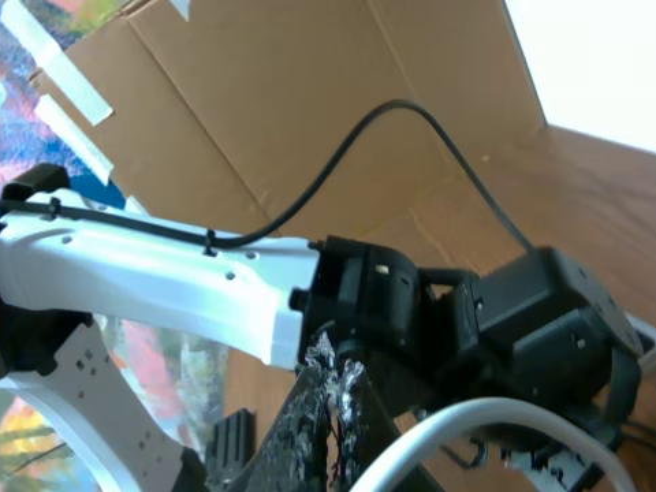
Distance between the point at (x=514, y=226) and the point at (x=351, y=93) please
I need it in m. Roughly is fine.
0.39m
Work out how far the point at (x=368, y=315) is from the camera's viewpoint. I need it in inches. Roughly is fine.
9in
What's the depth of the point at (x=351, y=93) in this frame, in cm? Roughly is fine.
85cm
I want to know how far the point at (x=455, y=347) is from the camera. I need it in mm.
231mm
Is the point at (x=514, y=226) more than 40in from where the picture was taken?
no
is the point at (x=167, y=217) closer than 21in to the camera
no
